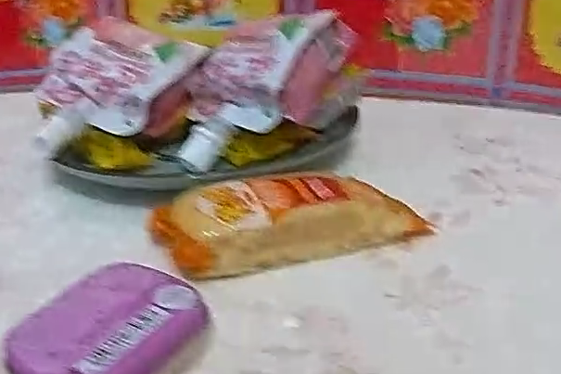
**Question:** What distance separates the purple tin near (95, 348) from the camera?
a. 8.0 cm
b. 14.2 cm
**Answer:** b. 14.2 cm

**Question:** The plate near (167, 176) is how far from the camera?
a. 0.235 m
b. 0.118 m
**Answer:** a. 0.235 m

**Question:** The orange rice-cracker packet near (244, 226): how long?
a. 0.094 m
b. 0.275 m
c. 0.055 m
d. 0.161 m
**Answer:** a. 0.094 m

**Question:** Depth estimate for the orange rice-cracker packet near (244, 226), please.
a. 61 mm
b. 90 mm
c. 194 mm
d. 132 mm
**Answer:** c. 194 mm

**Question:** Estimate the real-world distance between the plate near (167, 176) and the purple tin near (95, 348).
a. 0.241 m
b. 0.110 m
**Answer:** b. 0.110 m

